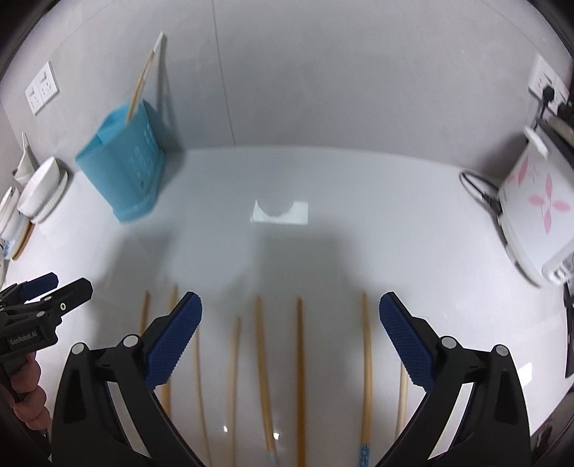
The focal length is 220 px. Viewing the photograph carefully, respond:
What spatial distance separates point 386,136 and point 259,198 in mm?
222

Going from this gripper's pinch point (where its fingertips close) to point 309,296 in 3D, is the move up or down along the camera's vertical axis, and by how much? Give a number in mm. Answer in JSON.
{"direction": "down", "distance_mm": 25}

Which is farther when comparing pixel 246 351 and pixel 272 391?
pixel 246 351

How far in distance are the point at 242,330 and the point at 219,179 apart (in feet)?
0.697

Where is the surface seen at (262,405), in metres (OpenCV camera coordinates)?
(-0.026, 0.152, 0.153)

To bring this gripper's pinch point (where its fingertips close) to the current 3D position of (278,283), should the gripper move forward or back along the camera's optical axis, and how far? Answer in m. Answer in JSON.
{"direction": "forward", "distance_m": 0.091}

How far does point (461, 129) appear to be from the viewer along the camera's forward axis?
0.260 m

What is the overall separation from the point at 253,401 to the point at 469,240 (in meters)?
0.332

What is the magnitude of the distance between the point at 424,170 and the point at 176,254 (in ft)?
1.292

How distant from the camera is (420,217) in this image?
26.4 cm

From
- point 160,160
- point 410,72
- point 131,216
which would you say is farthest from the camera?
point 160,160

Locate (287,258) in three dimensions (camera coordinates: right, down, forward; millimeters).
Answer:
(-5, 25, 236)

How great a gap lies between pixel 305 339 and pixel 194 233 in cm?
17.7

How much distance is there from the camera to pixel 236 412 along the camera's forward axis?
148 mm

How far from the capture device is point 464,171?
323mm

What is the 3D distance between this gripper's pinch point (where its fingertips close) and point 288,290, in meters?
0.089

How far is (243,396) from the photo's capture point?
15.8 centimetres

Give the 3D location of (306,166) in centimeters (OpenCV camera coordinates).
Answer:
(2.1, -10.1, 31.6)

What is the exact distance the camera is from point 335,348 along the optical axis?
7.22 inches

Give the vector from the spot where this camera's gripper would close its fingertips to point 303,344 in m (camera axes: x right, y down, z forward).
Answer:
(0.009, 0.065, 0.057)

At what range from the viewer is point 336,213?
26.8cm

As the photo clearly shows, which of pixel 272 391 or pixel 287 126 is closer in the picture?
pixel 272 391

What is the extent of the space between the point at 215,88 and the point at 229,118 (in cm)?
5.5

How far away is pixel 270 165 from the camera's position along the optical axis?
318 mm

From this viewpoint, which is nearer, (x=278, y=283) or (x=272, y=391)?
(x=272, y=391)

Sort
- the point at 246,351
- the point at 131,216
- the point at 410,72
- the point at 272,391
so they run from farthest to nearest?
the point at 131,216 > the point at 410,72 > the point at 246,351 > the point at 272,391

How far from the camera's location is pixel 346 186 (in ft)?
0.964
